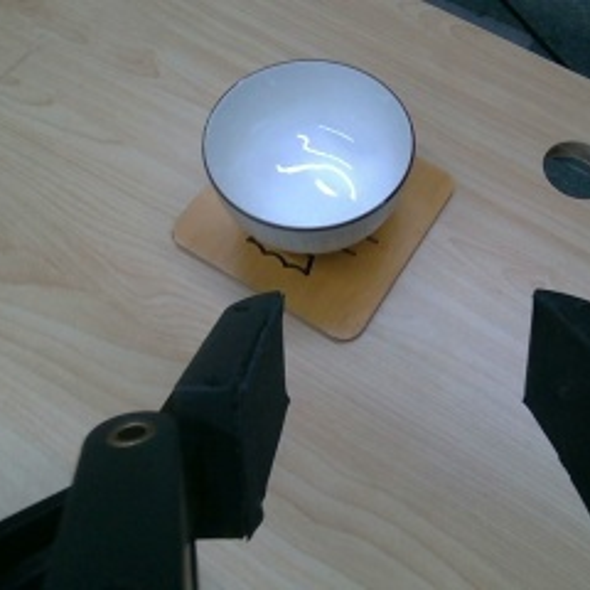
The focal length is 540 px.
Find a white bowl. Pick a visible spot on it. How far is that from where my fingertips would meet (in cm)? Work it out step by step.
Where the fingertips would meet: pixel (405, 325), depth ≈ 11.2 cm
White bowl: pixel (308, 151), depth ≈ 29.4 cm
Forward = object depth - fingertip depth = 29.4 - 11.2 = 18.2 cm
Right of the fingertips ≈ -3.9 cm
Down from the fingertips ≈ -8.5 cm
Straight-line distance = sqrt(forward^2 + right^2 + down^2) = sqrt(18.2^2 + (-3.9)^2 + (-8.5)^2) = 20.5 cm
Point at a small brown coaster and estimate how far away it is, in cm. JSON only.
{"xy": [335, 283], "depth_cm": 33.0}
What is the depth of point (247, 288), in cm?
32.9
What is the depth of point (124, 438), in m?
0.066
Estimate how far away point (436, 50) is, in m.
0.417
